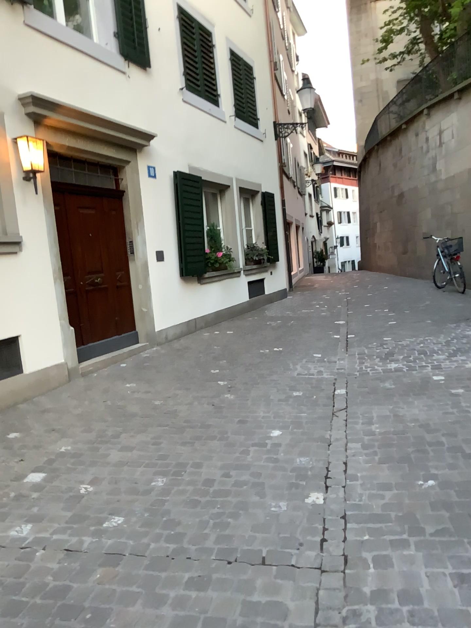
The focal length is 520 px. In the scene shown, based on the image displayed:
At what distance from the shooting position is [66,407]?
439cm

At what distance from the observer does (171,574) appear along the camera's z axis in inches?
83.8

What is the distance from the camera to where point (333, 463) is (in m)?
3.07

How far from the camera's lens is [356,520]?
2.44 meters

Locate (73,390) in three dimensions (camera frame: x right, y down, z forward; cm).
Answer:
(-152, 78, 491)

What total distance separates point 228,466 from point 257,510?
21.9 inches

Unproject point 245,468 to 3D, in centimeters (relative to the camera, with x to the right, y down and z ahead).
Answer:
(6, 96, 308)

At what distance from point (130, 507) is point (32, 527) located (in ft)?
1.56

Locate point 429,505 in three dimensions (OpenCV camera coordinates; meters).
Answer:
(0.93, 0.95, 2.48)

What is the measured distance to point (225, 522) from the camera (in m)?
2.49

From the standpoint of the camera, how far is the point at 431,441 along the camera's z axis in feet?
10.5

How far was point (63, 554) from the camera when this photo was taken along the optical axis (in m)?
2.31

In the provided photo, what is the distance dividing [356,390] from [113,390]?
7.20ft

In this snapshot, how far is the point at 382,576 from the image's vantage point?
2.02 meters

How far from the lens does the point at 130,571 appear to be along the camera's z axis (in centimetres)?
216

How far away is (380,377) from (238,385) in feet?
4.22

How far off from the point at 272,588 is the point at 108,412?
2495 millimetres
